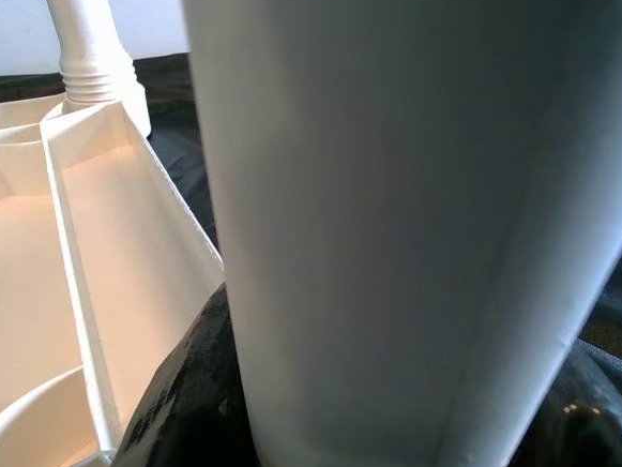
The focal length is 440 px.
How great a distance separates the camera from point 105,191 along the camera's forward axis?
0.26m

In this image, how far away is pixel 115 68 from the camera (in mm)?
293

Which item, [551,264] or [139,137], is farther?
[139,137]

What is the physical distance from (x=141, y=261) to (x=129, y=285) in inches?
0.65

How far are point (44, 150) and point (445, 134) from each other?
0.28 m

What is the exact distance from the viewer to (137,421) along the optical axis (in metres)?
0.06

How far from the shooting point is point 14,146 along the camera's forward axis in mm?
271

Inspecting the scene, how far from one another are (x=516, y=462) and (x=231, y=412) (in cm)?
4.1

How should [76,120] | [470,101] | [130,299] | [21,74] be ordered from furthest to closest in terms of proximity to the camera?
[21,74], [76,120], [130,299], [470,101]

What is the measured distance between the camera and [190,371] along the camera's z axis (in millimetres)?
62

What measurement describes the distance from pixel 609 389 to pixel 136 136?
293 mm

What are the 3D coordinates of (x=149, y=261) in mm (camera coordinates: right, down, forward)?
(-76, 13, 205)

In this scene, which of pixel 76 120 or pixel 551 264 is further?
pixel 76 120

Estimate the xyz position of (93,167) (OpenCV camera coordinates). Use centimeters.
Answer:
(-14.3, -4.3, 28.9)

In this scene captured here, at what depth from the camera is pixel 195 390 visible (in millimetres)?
59

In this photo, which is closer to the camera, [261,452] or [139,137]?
[261,452]

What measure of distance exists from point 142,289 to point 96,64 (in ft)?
0.60

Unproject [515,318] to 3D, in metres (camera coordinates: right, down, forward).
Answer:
(0.025, 0.011, 0.053)

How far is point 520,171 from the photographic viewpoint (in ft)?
0.14

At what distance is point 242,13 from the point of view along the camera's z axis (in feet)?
0.15

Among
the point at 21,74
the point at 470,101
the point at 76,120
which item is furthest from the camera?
the point at 21,74

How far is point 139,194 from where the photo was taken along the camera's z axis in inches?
10.22
